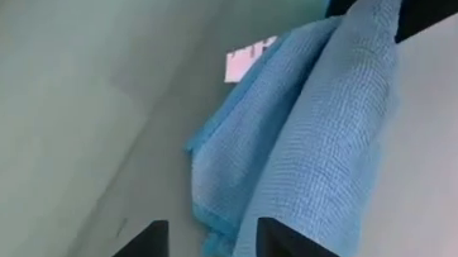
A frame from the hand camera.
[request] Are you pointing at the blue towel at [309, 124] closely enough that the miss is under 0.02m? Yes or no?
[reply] no
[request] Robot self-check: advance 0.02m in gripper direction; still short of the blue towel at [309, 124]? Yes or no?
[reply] yes
